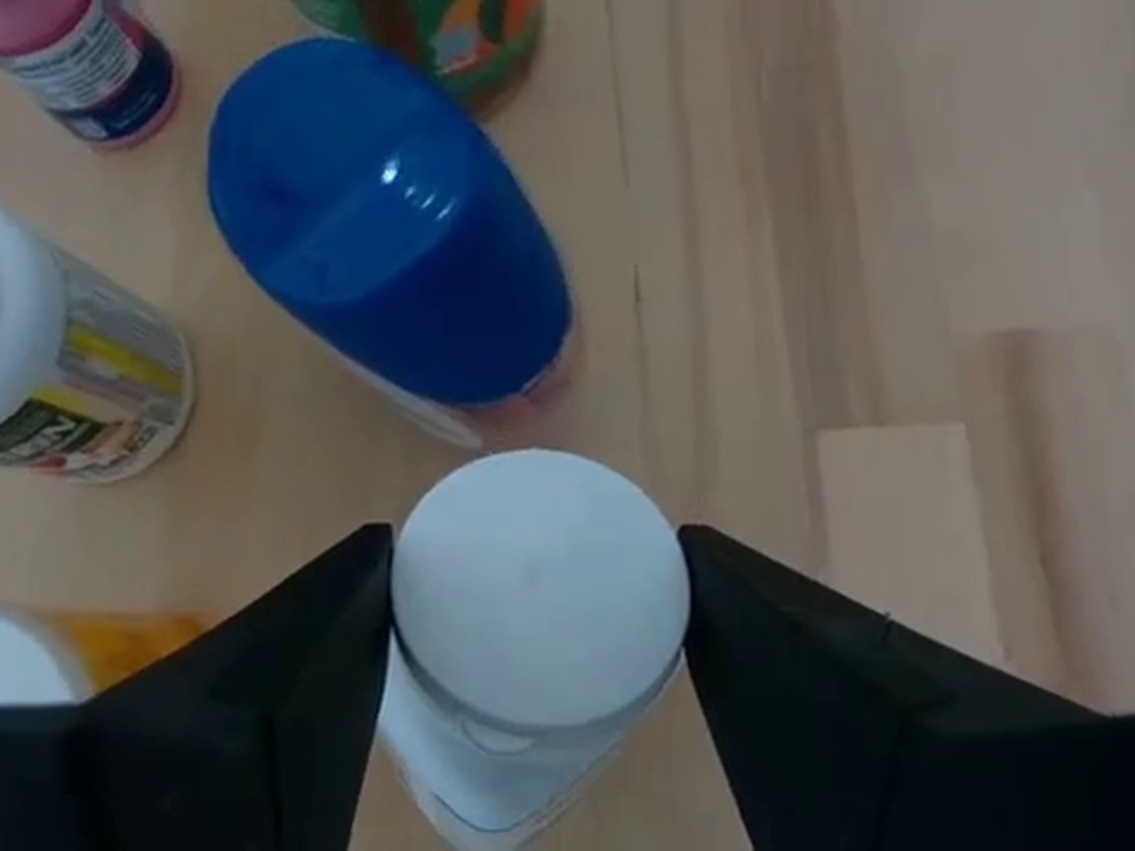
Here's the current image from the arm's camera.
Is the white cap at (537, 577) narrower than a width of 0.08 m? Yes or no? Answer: Yes
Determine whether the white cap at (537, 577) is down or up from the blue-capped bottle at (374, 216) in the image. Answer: down
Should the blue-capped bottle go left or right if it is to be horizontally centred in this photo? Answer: right
